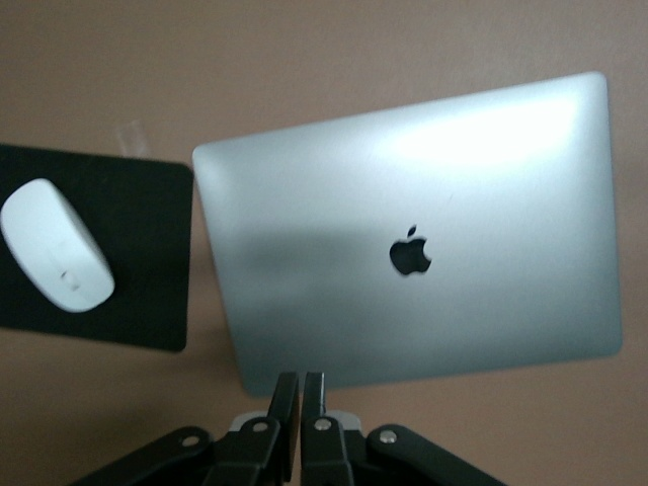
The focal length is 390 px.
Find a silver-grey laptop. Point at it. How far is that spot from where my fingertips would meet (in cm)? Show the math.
Where the fingertips would meet: pixel (302, 395), depth ≈ 16.4 cm
Silver-grey laptop: pixel (432, 238), depth ≈ 29.8 cm
Forward = object depth − fingertip depth = 29.8 − 16.4 = 13.4 cm
Right of the fingertips ≈ 9.0 cm
Down from the fingertips ≈ -6.9 cm
Total distance = √(forward² + right² + down²) = √(13.4² + 9.0² + (-6.9)²) = 17.6 cm
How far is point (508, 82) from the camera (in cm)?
28.1
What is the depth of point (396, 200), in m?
0.29
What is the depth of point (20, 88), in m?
0.31
